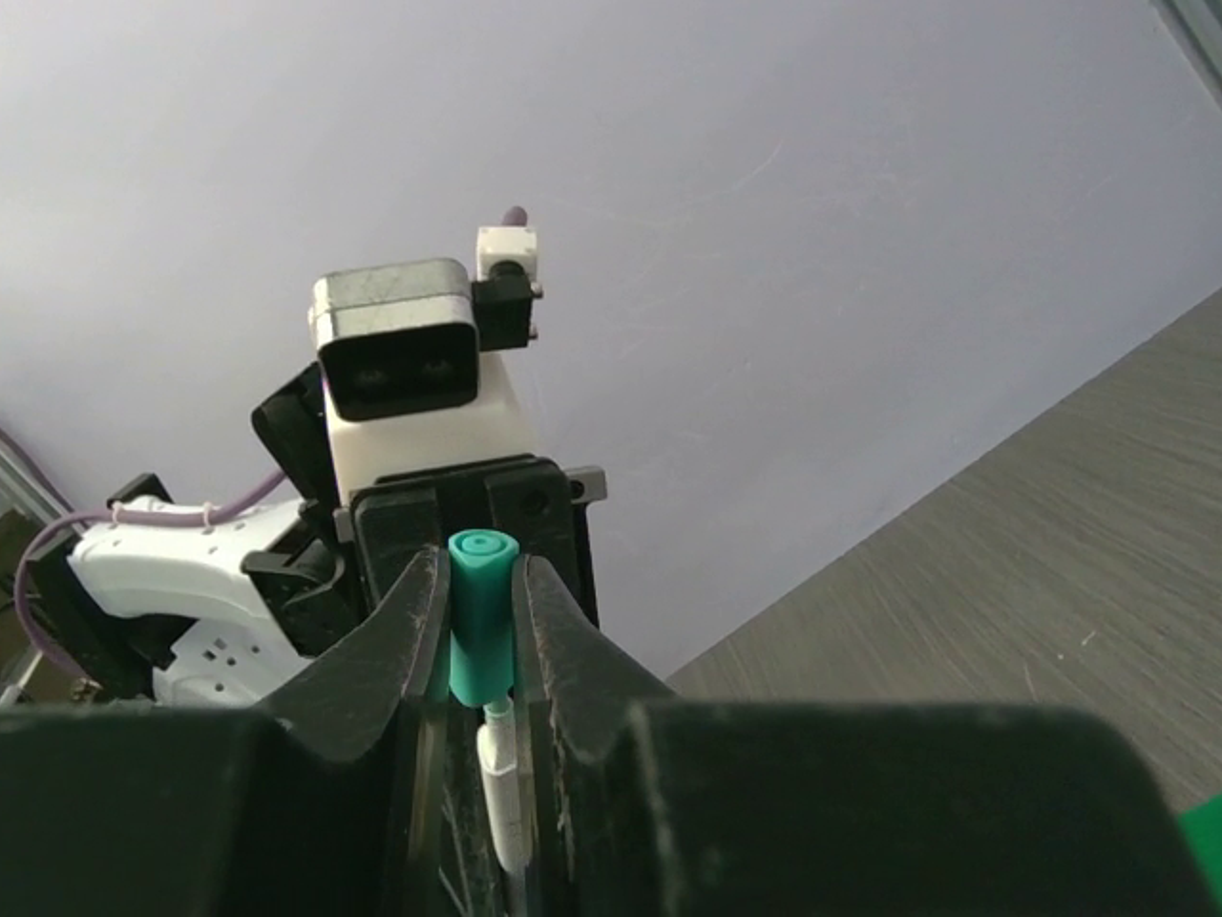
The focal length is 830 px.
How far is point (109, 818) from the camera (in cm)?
3.1
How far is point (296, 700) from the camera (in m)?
0.080
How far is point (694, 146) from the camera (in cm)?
68.4
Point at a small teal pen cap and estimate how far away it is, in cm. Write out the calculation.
Pixel: (480, 549)
Edge pixels: (484, 530), (484, 703)
Size in pixels = 703 - 530 = 173 px
Physical size ~ 3.1 cm
Depth = focal length * physical size / size in pixels = 830 * 3.1 / 173 = 14.9 cm
